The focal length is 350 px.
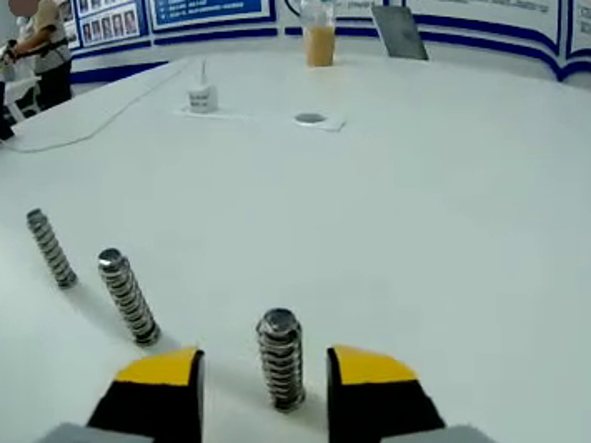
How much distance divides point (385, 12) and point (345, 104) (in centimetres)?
72.4

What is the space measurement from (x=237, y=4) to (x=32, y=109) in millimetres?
1611

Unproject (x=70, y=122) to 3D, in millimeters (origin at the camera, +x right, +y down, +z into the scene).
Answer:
(-422, -179, 541)

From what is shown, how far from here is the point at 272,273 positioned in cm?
21.3

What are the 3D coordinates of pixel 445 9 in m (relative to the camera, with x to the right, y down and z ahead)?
(0.883, -1.169, 1.589)

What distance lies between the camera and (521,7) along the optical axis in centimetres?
137.4

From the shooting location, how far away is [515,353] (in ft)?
0.49

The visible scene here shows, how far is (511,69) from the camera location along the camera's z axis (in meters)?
1.62

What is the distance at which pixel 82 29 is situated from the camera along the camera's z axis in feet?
9.11

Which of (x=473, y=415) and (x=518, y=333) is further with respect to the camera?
(x=518, y=333)

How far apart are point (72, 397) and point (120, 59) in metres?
3.52

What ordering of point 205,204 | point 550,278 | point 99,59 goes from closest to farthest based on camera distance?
point 550,278, point 205,204, point 99,59

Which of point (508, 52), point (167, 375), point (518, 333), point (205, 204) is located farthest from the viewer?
point (508, 52)

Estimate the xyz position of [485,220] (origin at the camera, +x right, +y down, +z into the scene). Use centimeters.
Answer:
(14.8, 0.3, 24.5)

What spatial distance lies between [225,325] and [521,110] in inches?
22.50

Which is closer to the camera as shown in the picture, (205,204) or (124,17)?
(205,204)

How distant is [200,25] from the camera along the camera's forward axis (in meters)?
2.29

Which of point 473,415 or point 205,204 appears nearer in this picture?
point 473,415

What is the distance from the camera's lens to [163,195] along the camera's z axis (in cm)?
29.6

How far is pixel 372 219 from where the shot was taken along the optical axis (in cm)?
25.6

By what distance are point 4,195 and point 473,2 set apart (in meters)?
2.15

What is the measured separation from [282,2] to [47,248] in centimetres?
229.2

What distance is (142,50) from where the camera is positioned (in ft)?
8.70
